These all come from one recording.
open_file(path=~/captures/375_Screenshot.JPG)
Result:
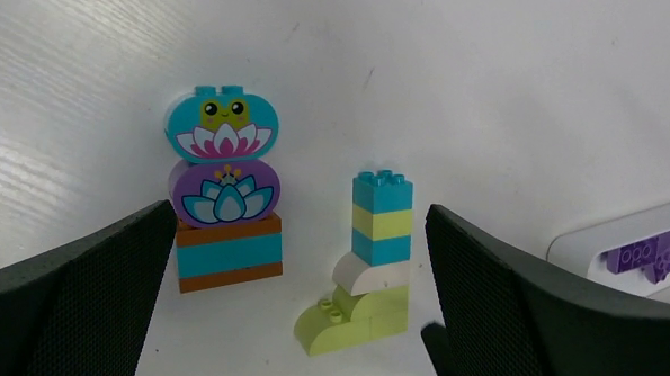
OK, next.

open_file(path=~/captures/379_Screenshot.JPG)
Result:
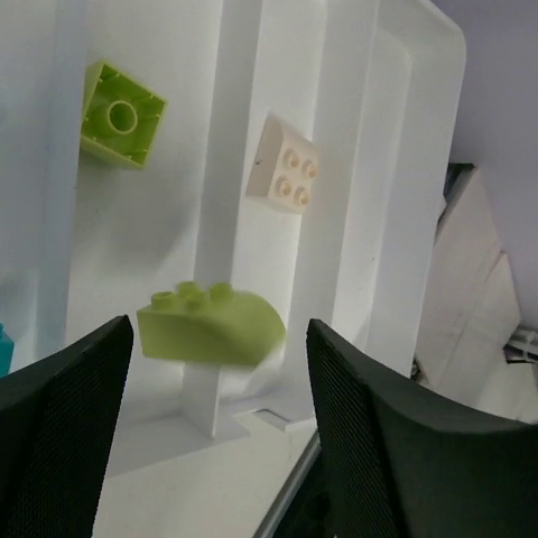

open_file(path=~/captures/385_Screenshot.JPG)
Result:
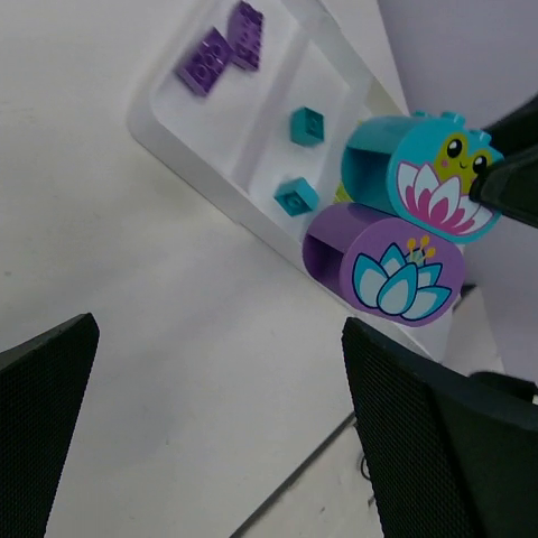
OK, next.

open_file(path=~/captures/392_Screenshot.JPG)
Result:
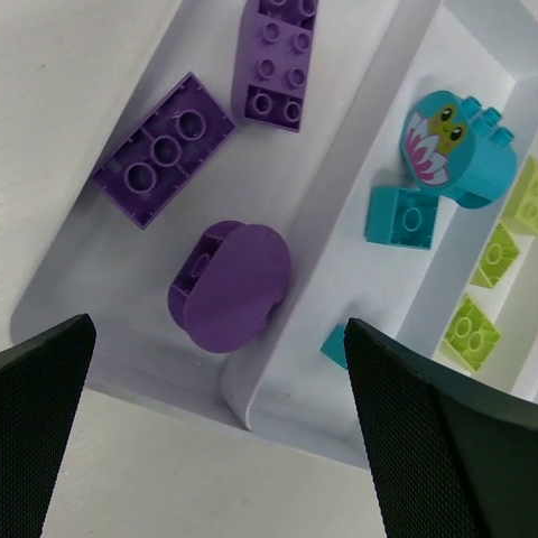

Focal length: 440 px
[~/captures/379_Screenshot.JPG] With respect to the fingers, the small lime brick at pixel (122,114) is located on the left.
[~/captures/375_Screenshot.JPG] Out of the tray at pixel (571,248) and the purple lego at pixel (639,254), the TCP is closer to the tray.
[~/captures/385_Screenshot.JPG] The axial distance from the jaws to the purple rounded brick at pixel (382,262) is 26 millimetres.
